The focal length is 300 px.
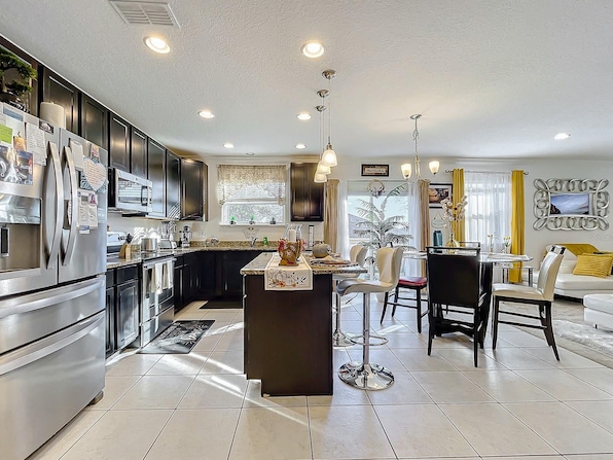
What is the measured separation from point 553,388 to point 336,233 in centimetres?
379

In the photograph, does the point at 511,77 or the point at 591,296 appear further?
the point at 591,296

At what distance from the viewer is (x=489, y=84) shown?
292 cm

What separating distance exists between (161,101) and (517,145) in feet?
17.5

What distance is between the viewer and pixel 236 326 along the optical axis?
3615 millimetres

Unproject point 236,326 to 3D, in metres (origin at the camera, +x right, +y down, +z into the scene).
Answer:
(-0.88, 1.20, 3.61)

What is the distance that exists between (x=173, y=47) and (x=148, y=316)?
2.54 m

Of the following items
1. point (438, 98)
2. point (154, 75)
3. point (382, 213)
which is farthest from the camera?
point (382, 213)

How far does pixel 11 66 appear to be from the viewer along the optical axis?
170 cm

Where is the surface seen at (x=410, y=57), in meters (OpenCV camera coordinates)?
(0.83, -1.37, 2.41)

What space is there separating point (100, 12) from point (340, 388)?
120 inches

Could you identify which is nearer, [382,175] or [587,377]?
[587,377]

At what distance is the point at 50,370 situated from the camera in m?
1.54

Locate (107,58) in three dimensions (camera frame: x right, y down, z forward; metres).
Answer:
(-1.62, -1.39, 2.39)

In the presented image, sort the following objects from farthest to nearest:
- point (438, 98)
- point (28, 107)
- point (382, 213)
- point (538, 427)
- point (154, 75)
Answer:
point (382, 213), point (438, 98), point (154, 75), point (28, 107), point (538, 427)

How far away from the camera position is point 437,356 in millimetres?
2810

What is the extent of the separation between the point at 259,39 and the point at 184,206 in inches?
137

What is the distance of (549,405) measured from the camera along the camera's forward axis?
202 centimetres

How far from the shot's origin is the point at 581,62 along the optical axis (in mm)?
2561

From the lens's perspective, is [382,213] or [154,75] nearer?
[154,75]

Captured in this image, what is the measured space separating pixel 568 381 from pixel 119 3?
4.14 metres

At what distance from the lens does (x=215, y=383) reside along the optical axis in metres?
2.26

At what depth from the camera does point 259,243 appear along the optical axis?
5.63 metres
